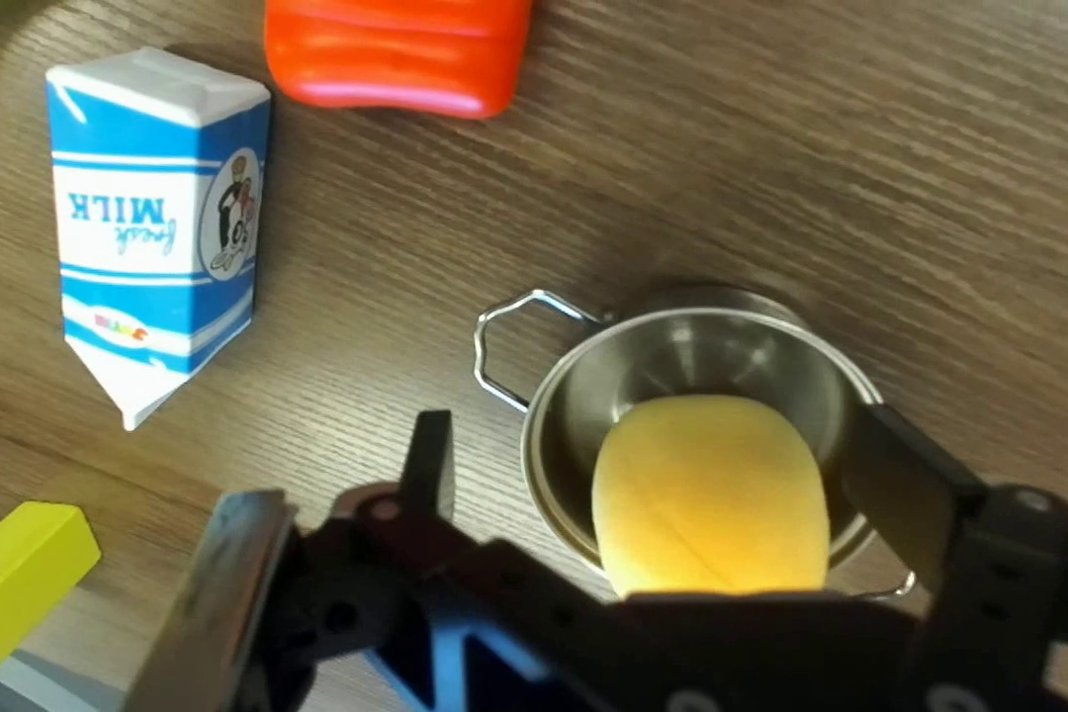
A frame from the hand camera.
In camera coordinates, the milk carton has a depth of 172mm.
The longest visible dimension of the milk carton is 93mm.
